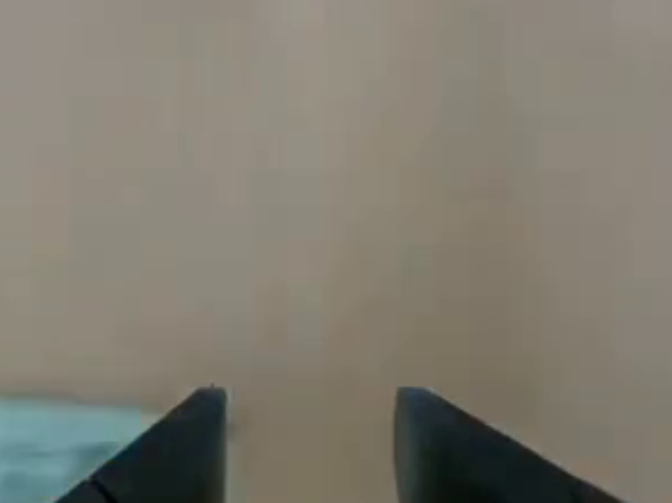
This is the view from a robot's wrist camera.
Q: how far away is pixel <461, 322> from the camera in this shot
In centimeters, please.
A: 14.8 centimeters.
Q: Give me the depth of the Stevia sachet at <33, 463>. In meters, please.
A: 0.148 meters.
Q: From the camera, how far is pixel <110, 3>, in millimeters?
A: 159 millimeters.
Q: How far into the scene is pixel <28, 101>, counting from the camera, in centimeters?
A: 15.7 centimeters.
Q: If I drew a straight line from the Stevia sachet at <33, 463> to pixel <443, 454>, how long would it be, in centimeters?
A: 10.2 centimeters.
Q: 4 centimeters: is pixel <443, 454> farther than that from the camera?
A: Yes.
